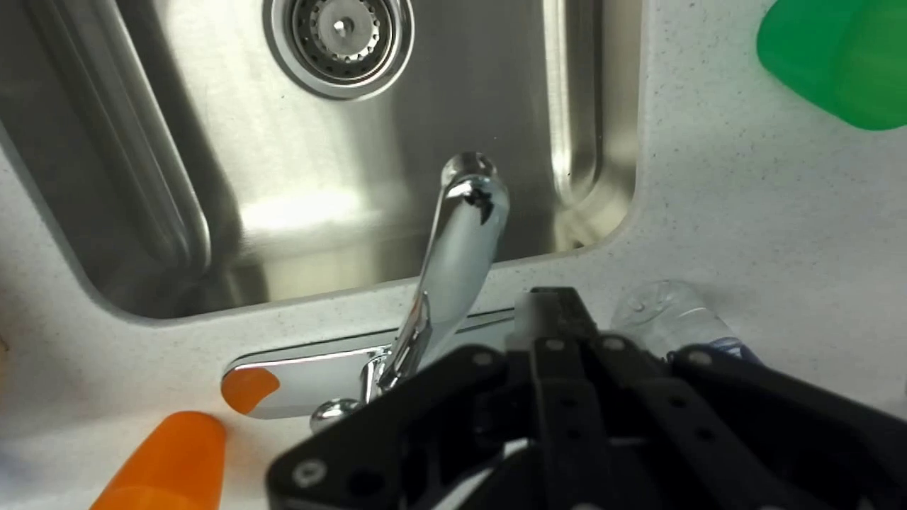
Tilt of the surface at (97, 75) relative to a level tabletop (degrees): 33
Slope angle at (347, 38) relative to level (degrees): 4
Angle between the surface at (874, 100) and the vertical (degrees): 49
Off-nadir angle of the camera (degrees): 28
